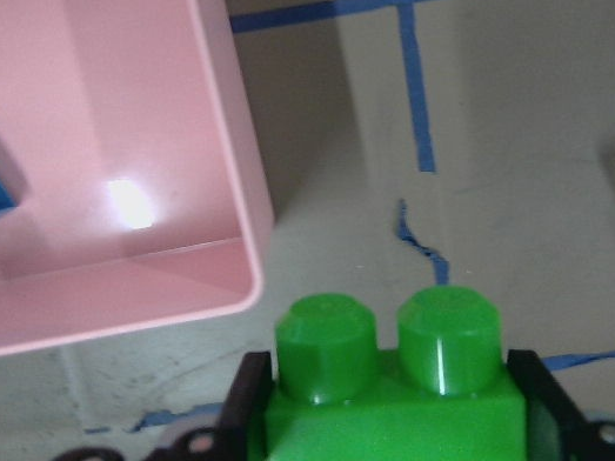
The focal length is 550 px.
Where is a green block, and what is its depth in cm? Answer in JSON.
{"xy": [438, 396], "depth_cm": 13.1}
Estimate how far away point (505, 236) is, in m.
0.34
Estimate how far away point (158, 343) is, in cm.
35.3
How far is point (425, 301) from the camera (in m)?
0.14
